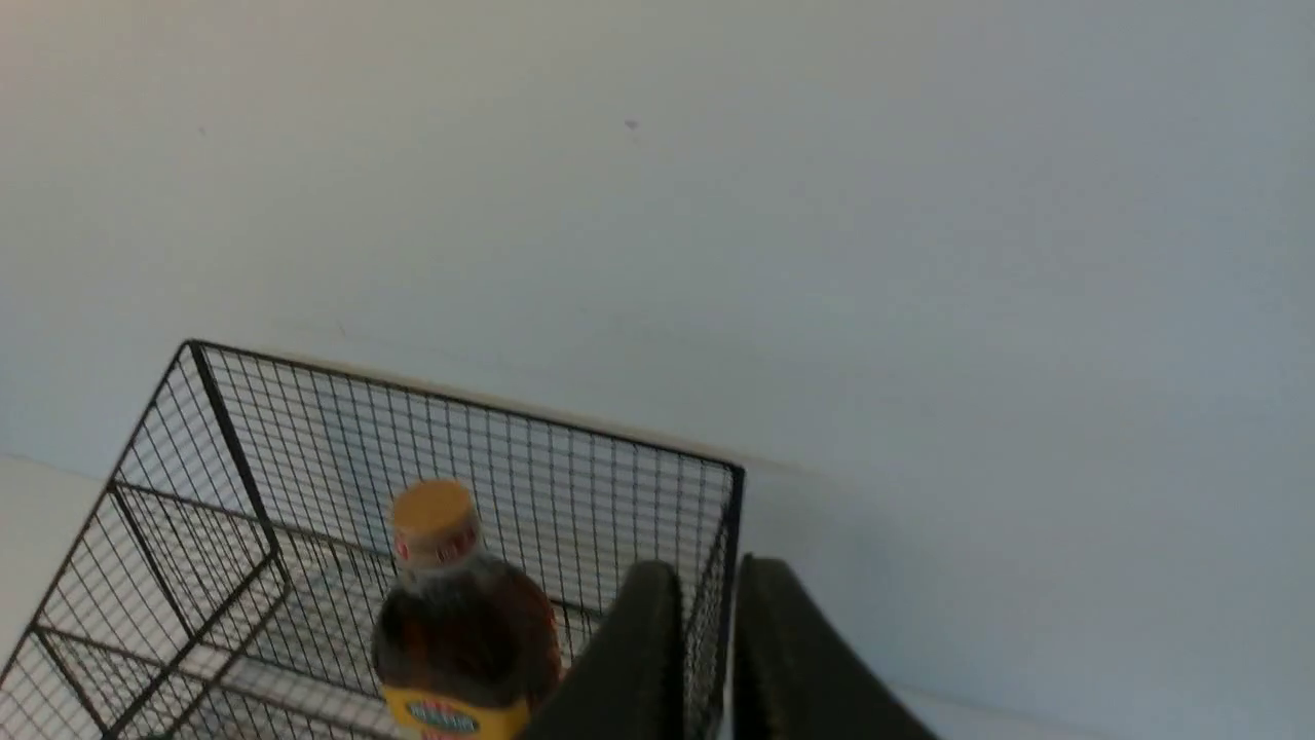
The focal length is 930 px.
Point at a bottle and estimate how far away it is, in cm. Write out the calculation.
Location: (452, 618)
Edges: (379, 609), (554, 609)
Apparent size = 554 − 379 = 175 px
Physical size ≈ 8.0 cm
Distance from the camera = focal length × physical size ÷ apparent size = 930 × 8.0 ÷ 175 = 42.5 cm
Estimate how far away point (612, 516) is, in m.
0.634
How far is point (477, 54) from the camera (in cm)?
43.3
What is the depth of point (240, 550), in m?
0.716
